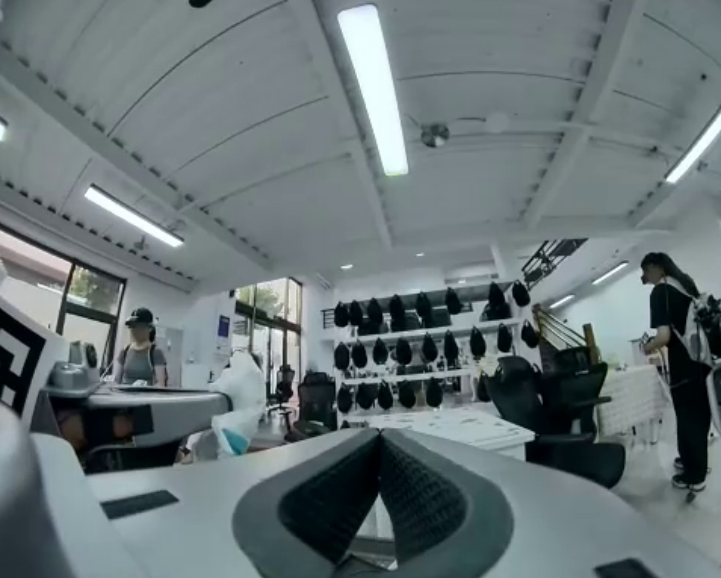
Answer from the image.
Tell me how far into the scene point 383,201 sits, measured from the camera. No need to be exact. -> I'd say 252 cm.
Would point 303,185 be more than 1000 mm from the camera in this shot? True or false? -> true
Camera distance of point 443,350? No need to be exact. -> Somewhere near 193 cm.
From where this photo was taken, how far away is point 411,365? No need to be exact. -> Depth: 210 cm.
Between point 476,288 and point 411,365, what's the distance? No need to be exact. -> About 101 cm, straight-line.
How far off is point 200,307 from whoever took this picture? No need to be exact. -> 419 cm from the camera.
